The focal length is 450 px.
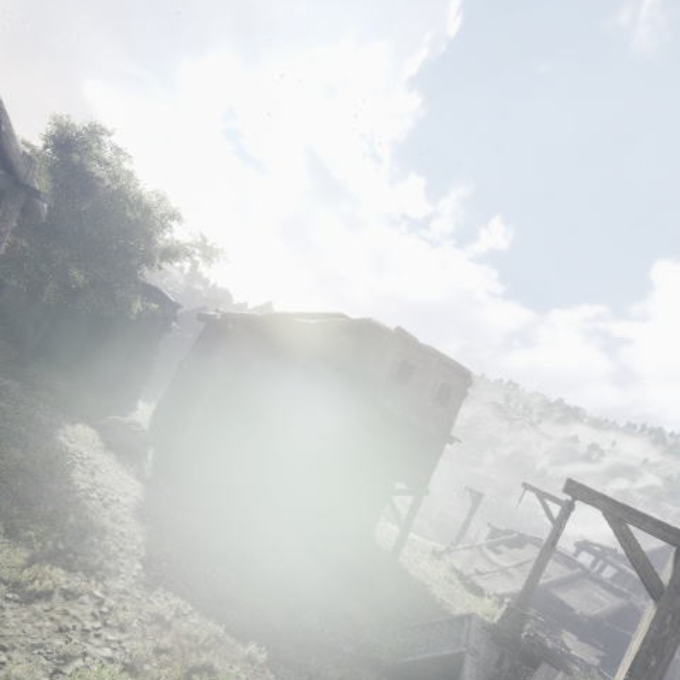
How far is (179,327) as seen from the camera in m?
41.3

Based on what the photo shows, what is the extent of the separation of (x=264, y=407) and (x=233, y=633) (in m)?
12.0

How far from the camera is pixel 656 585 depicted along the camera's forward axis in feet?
17.0

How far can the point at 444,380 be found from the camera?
20.0 m

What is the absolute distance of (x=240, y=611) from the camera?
1090 centimetres

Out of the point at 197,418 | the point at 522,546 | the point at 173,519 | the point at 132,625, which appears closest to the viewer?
the point at 132,625

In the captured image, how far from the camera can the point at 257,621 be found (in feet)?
35.7

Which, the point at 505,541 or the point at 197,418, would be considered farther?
the point at 505,541

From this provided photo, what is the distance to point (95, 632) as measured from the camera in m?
7.63

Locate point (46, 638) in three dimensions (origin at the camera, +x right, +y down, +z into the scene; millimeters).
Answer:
(-4921, 4994, 6993)

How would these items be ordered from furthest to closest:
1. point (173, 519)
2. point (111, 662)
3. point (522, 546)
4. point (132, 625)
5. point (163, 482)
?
1. point (522, 546)
2. point (163, 482)
3. point (173, 519)
4. point (132, 625)
5. point (111, 662)

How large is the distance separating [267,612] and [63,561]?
524 centimetres

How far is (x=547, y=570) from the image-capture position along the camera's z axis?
25865mm

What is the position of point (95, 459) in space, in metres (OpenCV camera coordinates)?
(-8.16, 4.01, 14.32)

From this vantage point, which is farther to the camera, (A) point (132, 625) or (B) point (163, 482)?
(B) point (163, 482)

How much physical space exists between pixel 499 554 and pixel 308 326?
2063cm

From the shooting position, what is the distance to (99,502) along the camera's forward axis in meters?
11.9

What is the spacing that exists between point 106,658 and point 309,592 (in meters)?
7.77

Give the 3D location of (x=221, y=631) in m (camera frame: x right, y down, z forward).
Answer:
(-2.65, 6.49, 9.61)

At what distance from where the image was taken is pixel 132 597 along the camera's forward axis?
9.22 meters

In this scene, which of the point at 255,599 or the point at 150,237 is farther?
the point at 150,237

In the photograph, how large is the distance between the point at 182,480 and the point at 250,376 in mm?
5618

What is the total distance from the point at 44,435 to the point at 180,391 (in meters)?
7.98
